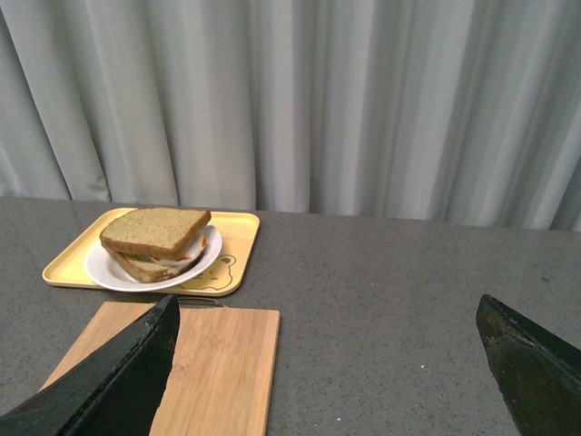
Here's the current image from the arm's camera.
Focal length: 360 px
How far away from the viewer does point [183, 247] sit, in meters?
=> Depth: 0.510 m.
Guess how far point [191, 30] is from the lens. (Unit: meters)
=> The camera is 0.569 m from point [191, 30].
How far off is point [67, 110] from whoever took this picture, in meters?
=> The camera is 0.664 m from point [67, 110].
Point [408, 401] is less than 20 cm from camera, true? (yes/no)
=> no
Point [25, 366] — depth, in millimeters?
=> I'd say 419 mm.
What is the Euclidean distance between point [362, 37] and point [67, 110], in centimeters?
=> My estimate is 54.3 cm.
